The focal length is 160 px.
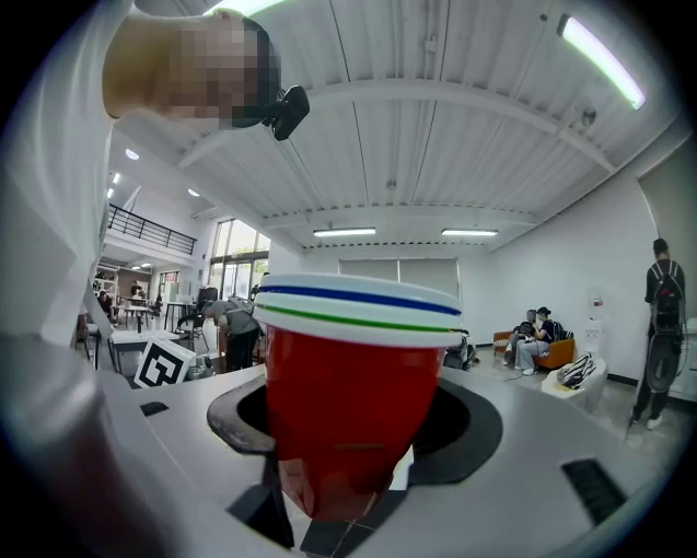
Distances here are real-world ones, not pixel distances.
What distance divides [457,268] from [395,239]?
6.710 feet

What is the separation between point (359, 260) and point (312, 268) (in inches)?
56.77

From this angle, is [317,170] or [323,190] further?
[323,190]

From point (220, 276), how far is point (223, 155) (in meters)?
5.738

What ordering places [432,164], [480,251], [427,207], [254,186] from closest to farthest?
1. [432,164]
2. [254,186]
3. [427,207]
4. [480,251]

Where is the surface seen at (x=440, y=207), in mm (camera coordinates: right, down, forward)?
(1591, -1252, 2516)

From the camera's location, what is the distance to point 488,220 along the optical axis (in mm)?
2462

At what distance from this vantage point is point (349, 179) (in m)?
2.123

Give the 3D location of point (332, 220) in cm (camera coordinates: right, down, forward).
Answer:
(-31.8, -113.2, 307.8)

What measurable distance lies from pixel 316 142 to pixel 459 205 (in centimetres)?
246.3

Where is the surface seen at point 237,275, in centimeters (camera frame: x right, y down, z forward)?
(-423.1, -15.9, 564.6)

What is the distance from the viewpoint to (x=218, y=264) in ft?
19.066

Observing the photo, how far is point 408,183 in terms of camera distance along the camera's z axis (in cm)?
210.1

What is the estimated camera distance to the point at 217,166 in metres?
1.630

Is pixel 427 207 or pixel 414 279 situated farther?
pixel 414 279

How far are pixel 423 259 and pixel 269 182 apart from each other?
4249 mm

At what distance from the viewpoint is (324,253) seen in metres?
4.926

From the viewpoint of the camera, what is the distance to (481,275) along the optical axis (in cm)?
390.1

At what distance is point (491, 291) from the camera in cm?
371.7

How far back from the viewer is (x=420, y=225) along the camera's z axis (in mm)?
3360

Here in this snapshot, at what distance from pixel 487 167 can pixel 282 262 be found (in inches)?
212.41

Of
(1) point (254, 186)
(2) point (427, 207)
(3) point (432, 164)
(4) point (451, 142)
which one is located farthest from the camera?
(2) point (427, 207)
